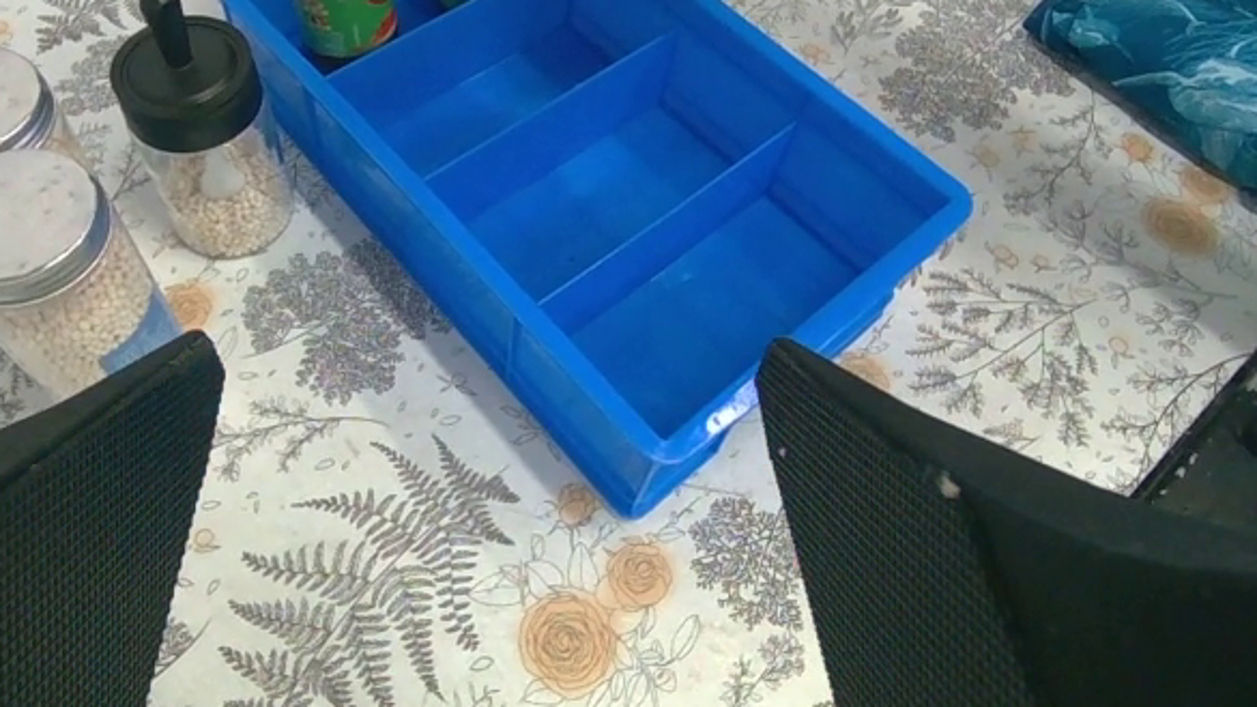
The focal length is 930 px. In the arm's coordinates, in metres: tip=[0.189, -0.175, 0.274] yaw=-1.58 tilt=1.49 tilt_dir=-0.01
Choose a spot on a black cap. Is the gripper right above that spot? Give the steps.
Black cap: at (181, 71)
Spot straight below the gripper: (485, 665)
Gap right in the picture ≈ -0.133 m
Gap up in the picture ≈ 0.213 m
Picture right, in the arm's axes = (cos(yaw), sin(yaw)) = (cos(-1.58), sin(-1.58)) = (-0.009, -1.000)
Picture up, in the arm's axes = (-sin(yaw), cos(yaw)) = (1.000, -0.009)
Move = gap right · picture right + gap up · picture up = -0.133 · (-0.009, -1.000) + 0.213 · (1.000, -0.009) = (0.214, 0.131) m
New position = tip + move = (0.189, -0.175) + (0.214, 0.131) = (0.403, -0.044) m
Distance to move = √(0.214² + 0.131²) = 0.251 m
Lined up (within 0.02 m)? 0.251 ≥ 0.02, so no
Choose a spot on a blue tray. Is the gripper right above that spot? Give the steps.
Blue tray: at (497, 164)
Spot straight below the gripper: (485, 665)
Gap right in the picture ≈ 0.003 m
Gap up in the picture ≈ 0.224 m
Picture right, in the arm's axes = (cos(yaw), sin(yaw)) = (cos(-1.58), sin(-1.58)) = (-0.009, -1.000)
Picture up, in the arm's axes = (-sin(yaw), cos(yaw)) = (1.000, -0.009)
Move = gap right · picture right + gap up · picture up = 0.003 · (-0.009, -1.000) + 0.224 · (1.000, -0.009) = (0.224, -0.005) m
New position = tip + move = (0.189, -0.175) + (0.224, -0.005) = (0.413, -0.180) m
Distance to move = √(0.224² + (-0.005)²) = 0.224 m
Lined up (within 0.02 m)? 0.224 ≥ 0.02, so no
